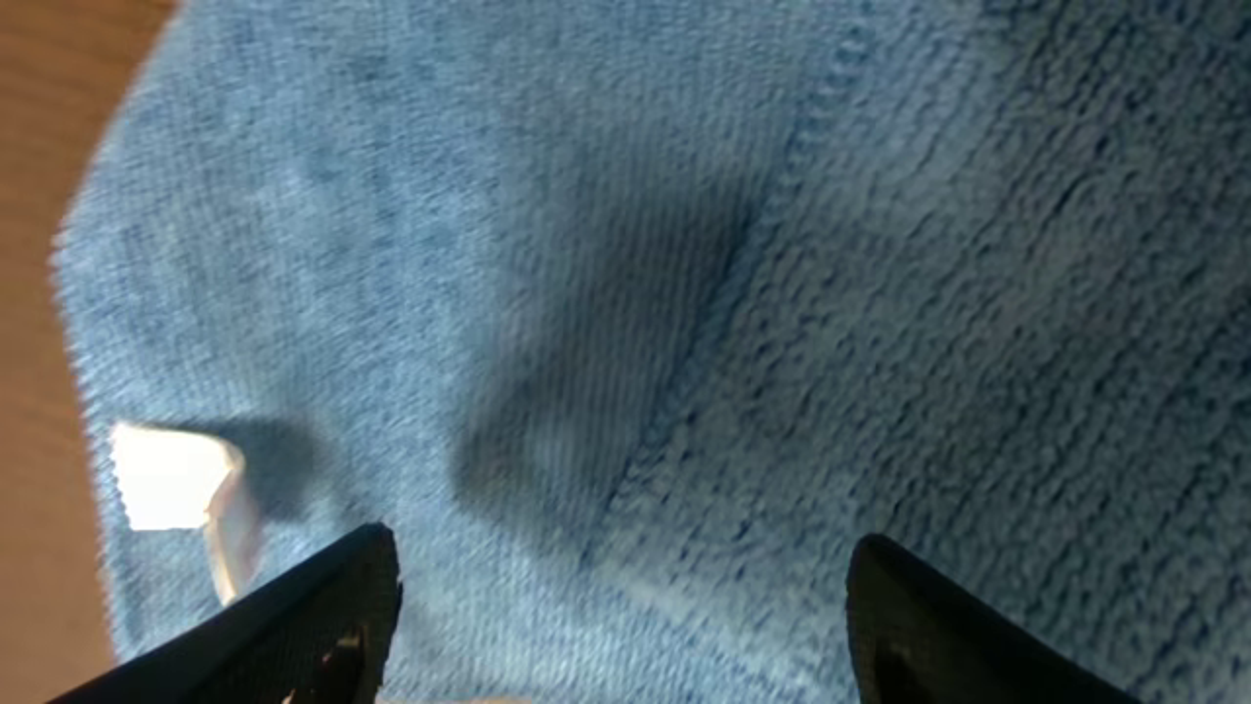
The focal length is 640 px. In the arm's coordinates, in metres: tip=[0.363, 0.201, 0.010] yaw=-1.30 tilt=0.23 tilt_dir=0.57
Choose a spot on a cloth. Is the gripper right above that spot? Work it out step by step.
Cloth: pixel (649, 292)
Where the gripper would land: (626, 525)
Offset right in the image ≈ 0.003 m
Offset up in the image ≈ 0.042 m
Image right, in the arm's axes = (cos(yaw), sin(yaw)) = (cos(-1.30), sin(-1.30)) = (0.267, -0.964)
Image up, in the arm's axes = (-sin(yaw), cos(yaw)) = (0.964, 0.267)
Move = offset right * image right + offset up * image up = 0.003 * (0.267, -0.964) + 0.042 * (0.964, 0.267) = (0.041, 0.008) m
New position = tip + move = (0.363, 0.201) + (0.041, 0.008) = (0.404, 0.209) m
Distance to move = sqrt(0.041^2 + 0.008^2) = 0.042 m
Lined up (within 0.02 m)? 0.042 >= 0.02, so no
